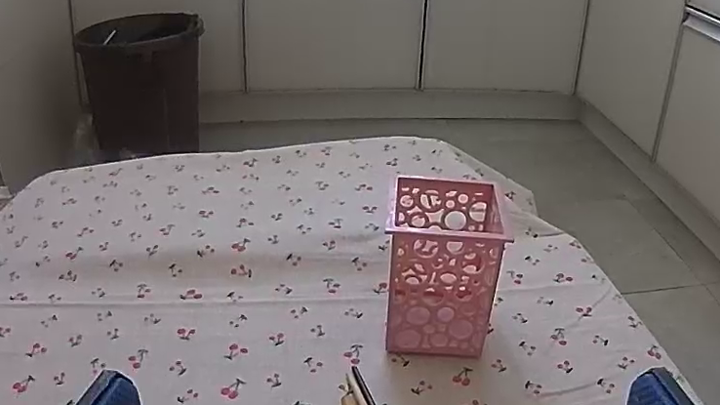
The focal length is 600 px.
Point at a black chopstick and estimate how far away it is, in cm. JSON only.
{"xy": [357, 377], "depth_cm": 38.6}
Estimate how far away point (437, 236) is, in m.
0.36
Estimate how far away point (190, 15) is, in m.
1.15
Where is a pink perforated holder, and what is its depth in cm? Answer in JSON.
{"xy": [449, 240], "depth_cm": 35.8}
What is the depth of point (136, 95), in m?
1.01
